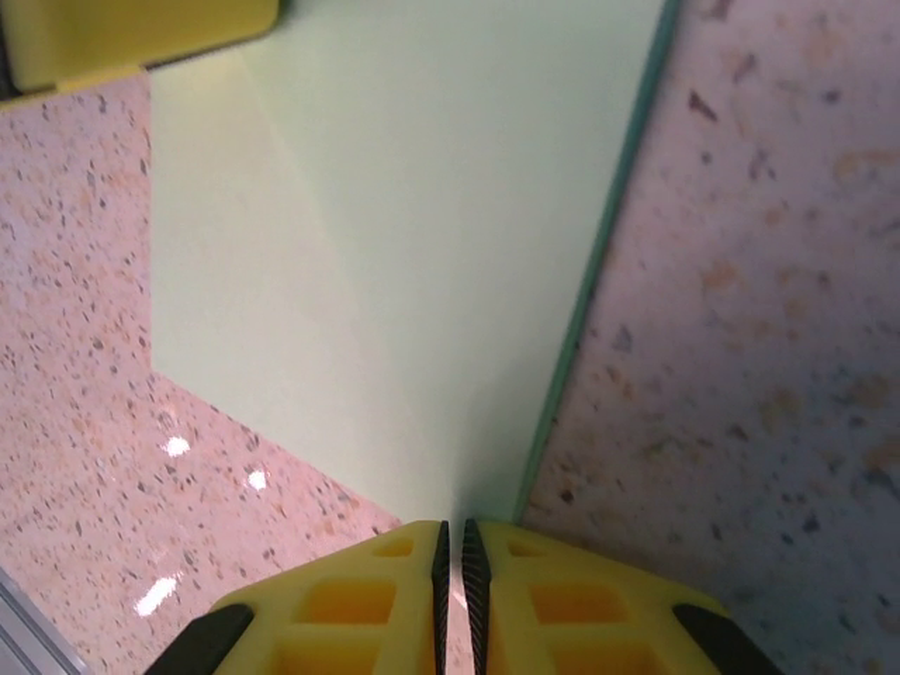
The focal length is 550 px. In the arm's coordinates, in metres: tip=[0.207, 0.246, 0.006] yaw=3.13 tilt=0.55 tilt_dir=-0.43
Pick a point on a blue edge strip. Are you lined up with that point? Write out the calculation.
Blue edge strip: pixel (667, 24)
Spot straight below the gripper: (462, 545)
Gap right in the picture ~ 0.027 m
Gap up in the picture ~ 0.075 m
Picture right, in the arm's axes = (cos(yaw), sin(yaw)) = (cos(3.13), sin(3.13)) = (-1.000, 0.012)
Picture up, in the arm's axes = (-sin(yaw), cos(yaw)) = (-0.012, -1.000)
Move = gap right * picture right + gap up * picture up = 0.027 * (-1.000, 0.012) + 0.075 * (-0.012, -1.000) = (-0.028, -0.075) m
Goal = tip + move = (0.207, 0.246) + (-0.028, -0.075) = (0.179, 0.171) m
Distance to move = sqrt((-0.028)**2 + (-0.075)**2) = 0.080 m
Lined up (within 0.02 m)? 0.080 >= 0.02, so no
